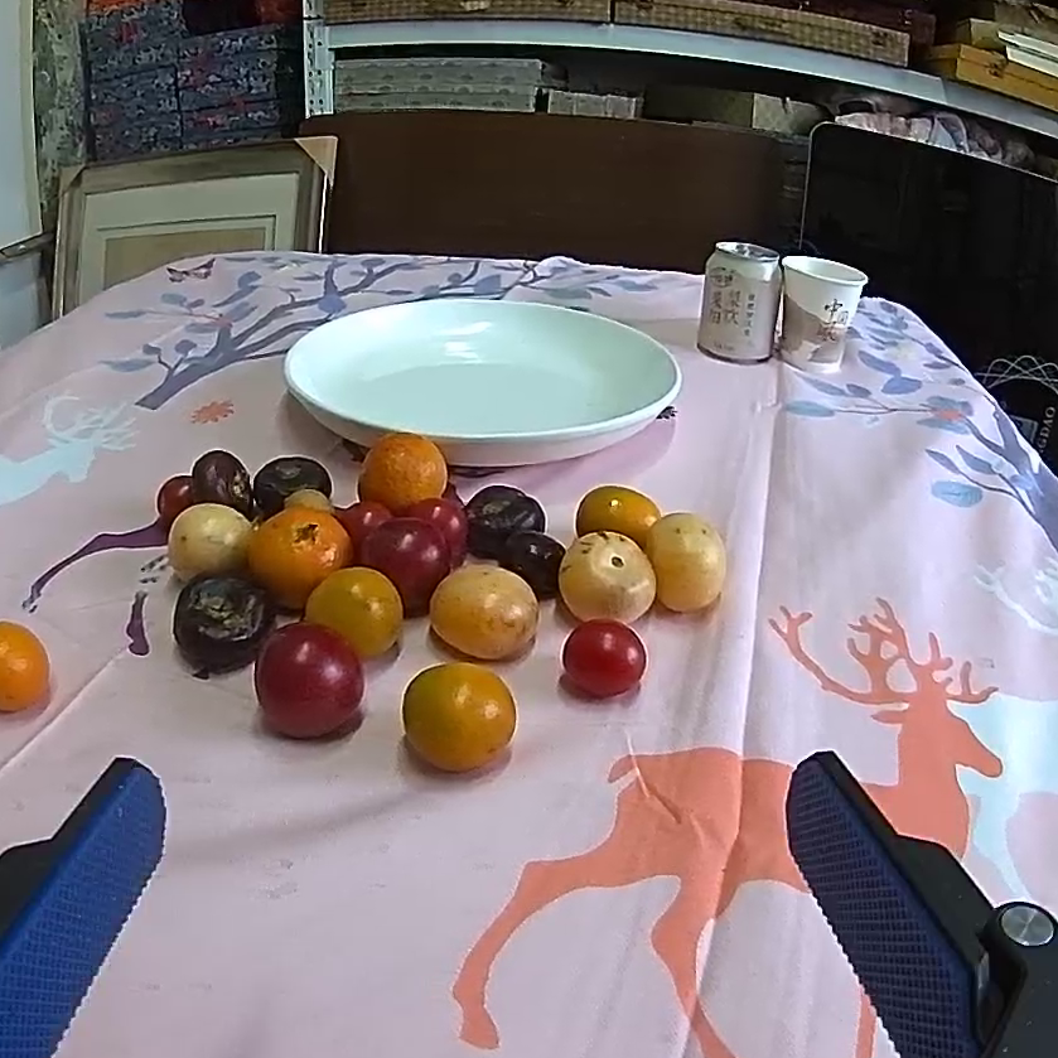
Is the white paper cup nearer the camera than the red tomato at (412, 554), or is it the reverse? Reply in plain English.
For the white paper cup versus the red tomato at (412, 554), closer to the camera is the red tomato.
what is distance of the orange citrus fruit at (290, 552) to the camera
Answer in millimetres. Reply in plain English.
The estimated depth of the orange citrus fruit at (290, 552) from the camera is 319 mm.
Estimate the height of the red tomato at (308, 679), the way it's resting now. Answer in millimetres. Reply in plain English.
In this pose, the height of the red tomato at (308, 679) is 32 mm.
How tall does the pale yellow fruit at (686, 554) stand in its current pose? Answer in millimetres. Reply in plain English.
As it sits, the pale yellow fruit at (686, 554) is 34 mm tall.
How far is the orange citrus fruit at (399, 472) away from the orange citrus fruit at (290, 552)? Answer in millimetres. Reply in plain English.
As the crow flies, the orange citrus fruit at (399, 472) to the orange citrus fruit at (290, 552) is 72 mm.
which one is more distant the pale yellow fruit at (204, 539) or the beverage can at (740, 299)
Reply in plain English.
Of the pair the pale yellow fruit at (204, 539) and the beverage can at (740, 299), the one farther out is the beverage can.
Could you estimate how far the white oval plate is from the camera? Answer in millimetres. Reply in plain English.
The distance between the camera and the white oval plate comes out to 527 mm.
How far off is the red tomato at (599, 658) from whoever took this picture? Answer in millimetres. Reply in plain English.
Measured from the camera, the red tomato at (599, 658) is 286 mm away.
